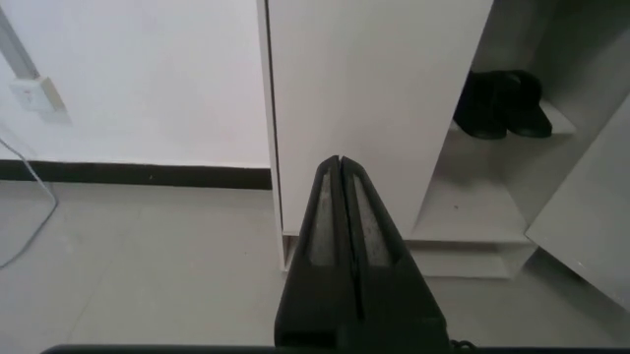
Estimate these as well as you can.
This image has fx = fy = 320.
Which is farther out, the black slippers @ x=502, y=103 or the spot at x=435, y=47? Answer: The black slippers @ x=502, y=103.
